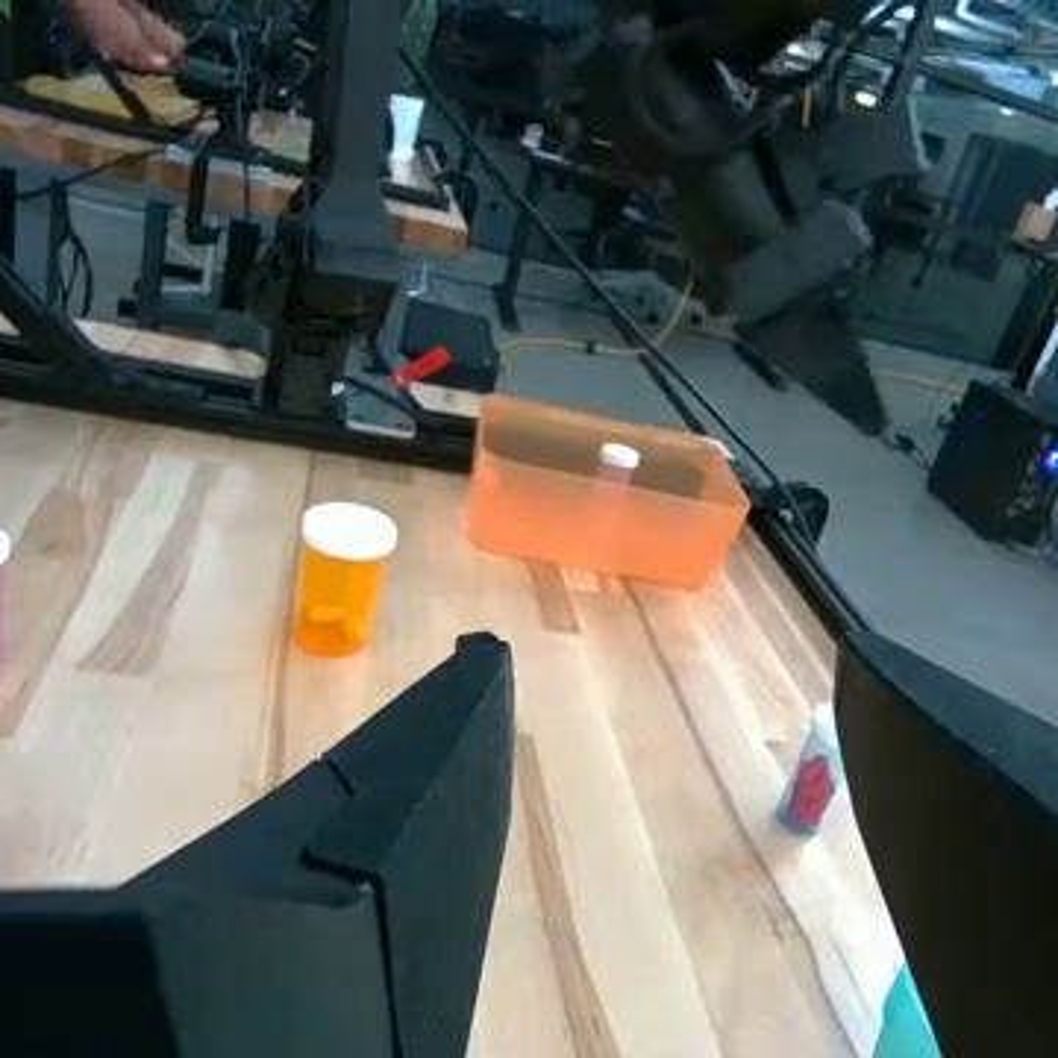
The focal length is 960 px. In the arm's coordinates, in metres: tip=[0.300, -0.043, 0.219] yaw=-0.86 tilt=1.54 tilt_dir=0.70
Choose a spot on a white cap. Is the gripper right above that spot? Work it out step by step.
White cap: pixel (348, 530)
Spot straight below the gripper: below the picture
Error right in the picture: about -0.097 m
Error up in the picture: about 0.334 m
Picture right, in the arm's axes = (cos(yaw), sin(yaw)) = (cos(-0.86), sin(-0.86)) = (0.652, -0.758)
Picture up, in the arm's axes = (-sin(yaw), cos(yaw)) = (0.758, 0.652)
Move = error right * picture right + error up * picture up = -0.097 * (0.652, -0.758) + 0.334 * (0.758, 0.652) = (0.190, 0.291) m
New position = tip + move = (0.300, -0.043) + (0.190, 0.291) = (0.490, 0.248) m
Distance to move = sqrt(0.190^2 + 0.291^2) = 0.348 m
Lined up (within 0.02 m)? 0.348 >= 0.02, so no
